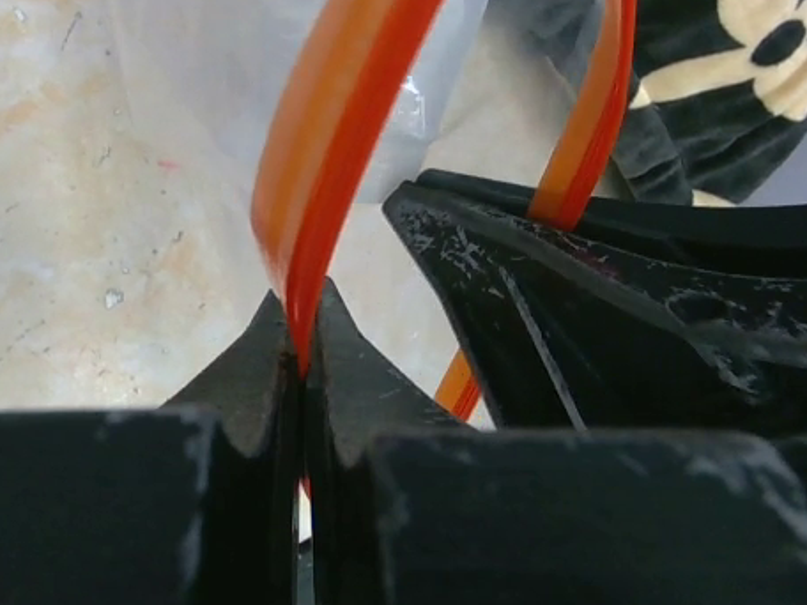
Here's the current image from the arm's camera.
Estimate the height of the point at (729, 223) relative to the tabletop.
24.4 centimetres

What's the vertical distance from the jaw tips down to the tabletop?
18.4 centimetres

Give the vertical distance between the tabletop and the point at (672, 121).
8.5 centimetres

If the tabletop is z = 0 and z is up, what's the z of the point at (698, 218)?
23.9 centimetres

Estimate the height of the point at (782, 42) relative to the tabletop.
15.3 centimetres

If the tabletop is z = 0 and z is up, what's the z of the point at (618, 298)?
23.4 centimetres

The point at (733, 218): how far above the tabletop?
24.4 centimetres

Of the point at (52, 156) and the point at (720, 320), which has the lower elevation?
The point at (52, 156)

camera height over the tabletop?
29.9 centimetres

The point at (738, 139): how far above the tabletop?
11.3 centimetres

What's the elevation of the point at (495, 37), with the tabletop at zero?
0.0 centimetres

